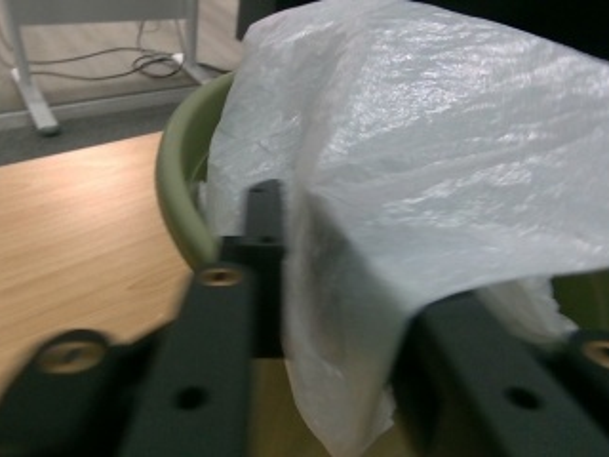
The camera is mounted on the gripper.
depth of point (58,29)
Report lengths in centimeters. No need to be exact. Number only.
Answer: 208
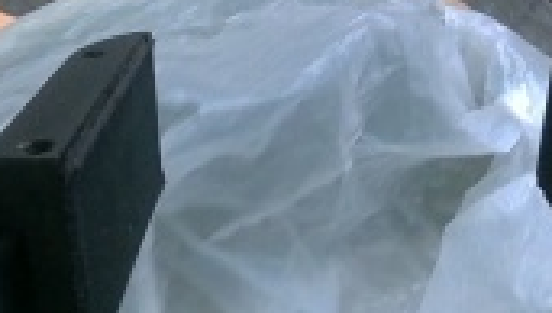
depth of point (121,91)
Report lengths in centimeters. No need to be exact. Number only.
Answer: 9
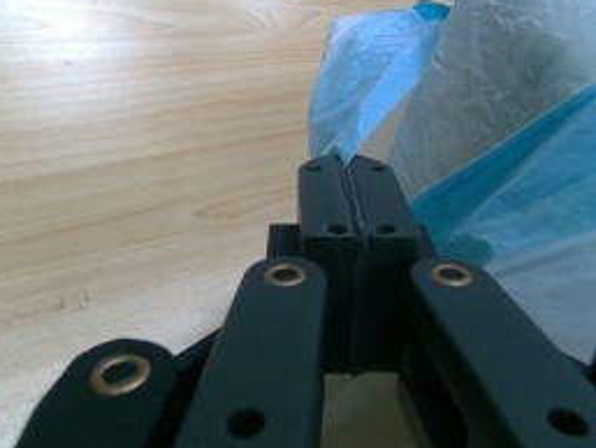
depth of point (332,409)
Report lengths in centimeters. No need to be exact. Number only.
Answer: 21
